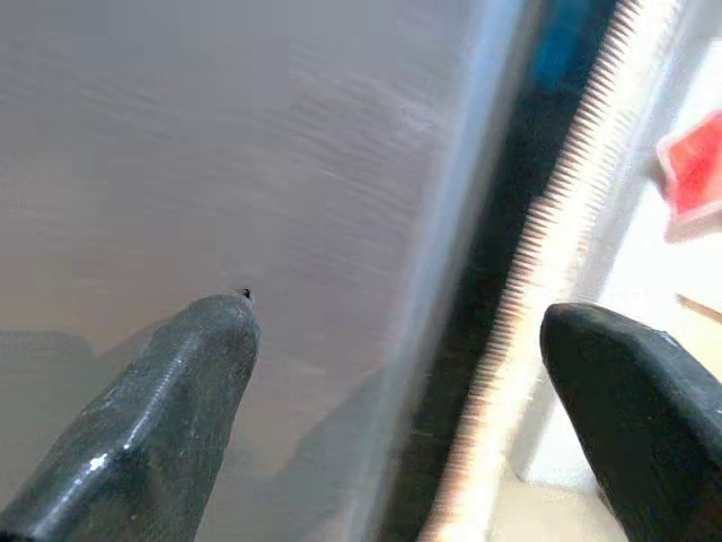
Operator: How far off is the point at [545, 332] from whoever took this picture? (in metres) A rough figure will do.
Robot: 0.10 metres
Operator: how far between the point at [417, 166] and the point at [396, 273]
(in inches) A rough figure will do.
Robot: 1 inch
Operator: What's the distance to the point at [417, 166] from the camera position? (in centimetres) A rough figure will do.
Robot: 11 centimetres
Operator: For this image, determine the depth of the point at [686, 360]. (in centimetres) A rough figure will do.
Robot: 7 centimetres
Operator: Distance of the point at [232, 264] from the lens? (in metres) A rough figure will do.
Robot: 0.11 metres
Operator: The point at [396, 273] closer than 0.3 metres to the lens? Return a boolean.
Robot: True
